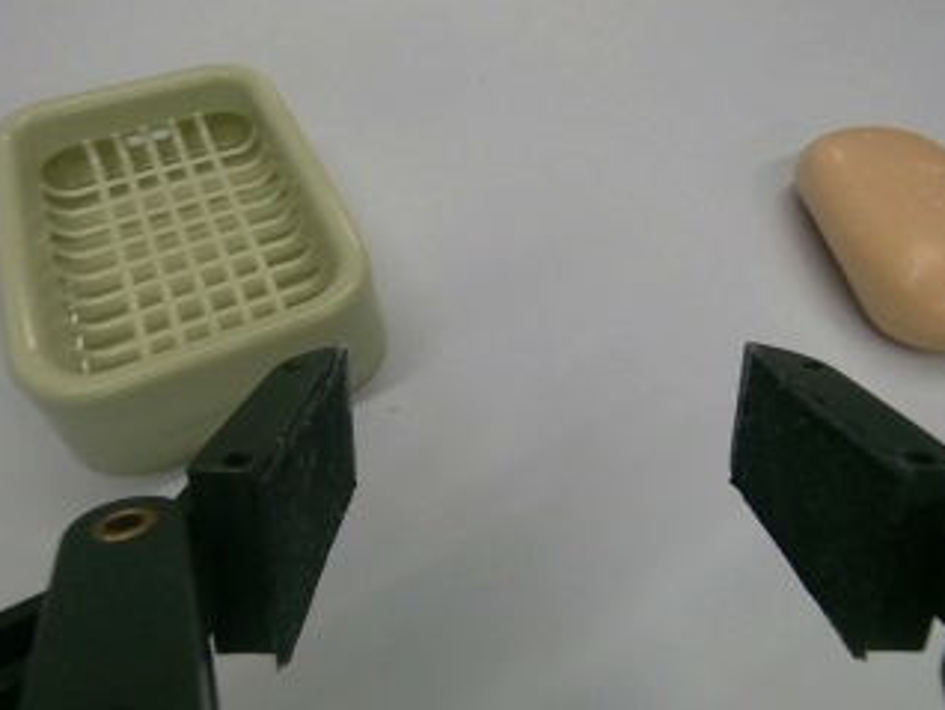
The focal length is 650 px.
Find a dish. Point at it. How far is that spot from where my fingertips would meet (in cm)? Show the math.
Where the fingertips would meet: pixel (533, 396), depth ~ 11.4 cm
Dish: pixel (176, 265), depth ~ 18.6 cm
Ahead = object depth - fingertip depth = 18.6 - 11.4 = 7.2 cm
Right of the fingertips ~ -9.7 cm
Down from the fingertips ~ -3.3 cm
Straight-line distance = sqrt(ahead**2 + right**2 + down**2) = sqrt(7.2**2 + (-9.7)**2 + (-3.3)**2) = 12.5 cm
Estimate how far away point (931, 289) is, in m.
0.180
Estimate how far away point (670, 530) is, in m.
0.157
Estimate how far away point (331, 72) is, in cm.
27.0
